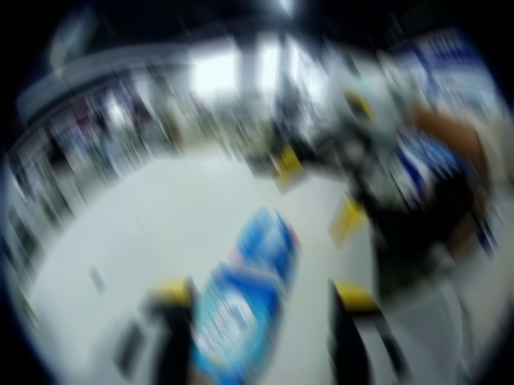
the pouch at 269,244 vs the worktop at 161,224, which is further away The worktop
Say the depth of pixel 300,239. ~0.372 meters
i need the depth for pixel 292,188 ~0.526 meters
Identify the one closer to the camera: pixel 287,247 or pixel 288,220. Pixel 287,247
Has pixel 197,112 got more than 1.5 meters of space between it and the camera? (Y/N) Y
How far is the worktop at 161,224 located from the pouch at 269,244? ~0.304 meters
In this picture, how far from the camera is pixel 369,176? ~0.153 meters
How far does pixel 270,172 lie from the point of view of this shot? ~0.604 meters
